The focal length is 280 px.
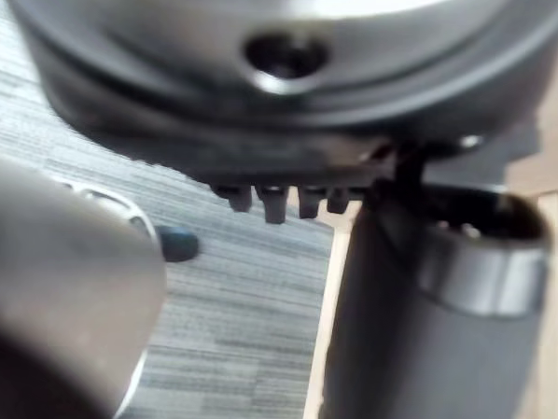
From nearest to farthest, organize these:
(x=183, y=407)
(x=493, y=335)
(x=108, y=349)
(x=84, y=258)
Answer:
(x=493, y=335), (x=108, y=349), (x=84, y=258), (x=183, y=407)

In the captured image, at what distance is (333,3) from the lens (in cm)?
4.1

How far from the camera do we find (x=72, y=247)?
0.485 feet

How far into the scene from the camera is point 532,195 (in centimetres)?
26.2

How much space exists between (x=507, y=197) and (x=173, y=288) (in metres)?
0.58

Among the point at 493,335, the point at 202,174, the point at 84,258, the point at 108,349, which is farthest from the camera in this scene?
the point at 84,258

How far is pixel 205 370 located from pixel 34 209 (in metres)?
0.52

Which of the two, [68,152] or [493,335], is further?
[68,152]

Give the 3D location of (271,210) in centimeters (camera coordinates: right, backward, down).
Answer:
(-0.3, -12.8, 0.1)

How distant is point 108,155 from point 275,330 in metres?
0.49

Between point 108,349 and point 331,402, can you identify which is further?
point 108,349

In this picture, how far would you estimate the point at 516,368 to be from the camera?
4.4 centimetres

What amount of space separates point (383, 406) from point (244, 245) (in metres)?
0.57

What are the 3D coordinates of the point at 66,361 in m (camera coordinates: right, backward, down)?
(-0.066, -0.088, 0.047)

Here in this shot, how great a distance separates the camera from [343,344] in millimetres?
57

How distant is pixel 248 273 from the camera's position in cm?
59.9

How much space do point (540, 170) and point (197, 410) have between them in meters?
0.64

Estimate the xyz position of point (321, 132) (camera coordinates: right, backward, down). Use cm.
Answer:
(0.8, -5.1, -1.4)

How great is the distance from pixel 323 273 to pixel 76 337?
0.59m

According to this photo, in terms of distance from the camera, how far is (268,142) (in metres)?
0.05

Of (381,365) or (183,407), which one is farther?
(183,407)

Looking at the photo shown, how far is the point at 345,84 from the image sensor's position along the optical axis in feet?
0.15

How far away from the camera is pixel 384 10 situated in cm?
4.1
